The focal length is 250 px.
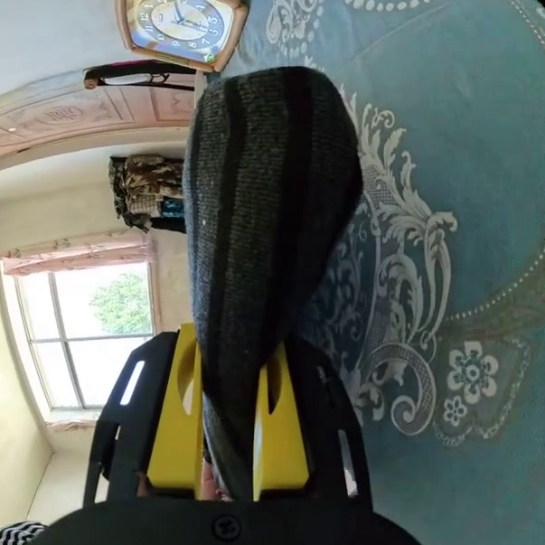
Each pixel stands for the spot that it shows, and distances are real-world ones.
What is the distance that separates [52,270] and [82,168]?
4.873ft

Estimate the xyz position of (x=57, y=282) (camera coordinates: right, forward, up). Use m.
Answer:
(-3.050, 2.828, 0.024)

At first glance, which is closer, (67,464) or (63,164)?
(63,164)

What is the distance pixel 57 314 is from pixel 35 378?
136.0cm

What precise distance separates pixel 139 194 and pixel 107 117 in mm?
792

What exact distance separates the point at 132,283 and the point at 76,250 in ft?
2.916

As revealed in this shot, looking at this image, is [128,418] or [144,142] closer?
[128,418]

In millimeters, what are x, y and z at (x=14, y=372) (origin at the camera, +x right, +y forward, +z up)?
(-3994, 2393, -1326)

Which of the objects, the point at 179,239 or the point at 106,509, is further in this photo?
the point at 179,239

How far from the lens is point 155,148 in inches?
79.75

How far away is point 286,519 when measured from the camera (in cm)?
3.6

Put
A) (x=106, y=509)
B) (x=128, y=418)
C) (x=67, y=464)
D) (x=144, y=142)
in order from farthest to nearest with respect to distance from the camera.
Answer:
(x=67, y=464), (x=144, y=142), (x=128, y=418), (x=106, y=509)

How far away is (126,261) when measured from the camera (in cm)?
287.7

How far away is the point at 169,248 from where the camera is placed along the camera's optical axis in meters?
3.092

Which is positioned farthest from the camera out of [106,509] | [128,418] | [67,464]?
[67,464]

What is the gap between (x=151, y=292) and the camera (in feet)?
10.325

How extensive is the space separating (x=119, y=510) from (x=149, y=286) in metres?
3.499

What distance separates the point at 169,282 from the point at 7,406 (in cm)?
317.2

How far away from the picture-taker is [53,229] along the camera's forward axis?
8.310 feet

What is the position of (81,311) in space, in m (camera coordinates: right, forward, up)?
(-2.774, 3.015, -0.445)

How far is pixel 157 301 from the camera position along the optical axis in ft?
10.479

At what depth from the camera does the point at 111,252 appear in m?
2.831

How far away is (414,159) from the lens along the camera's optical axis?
19.2 centimetres
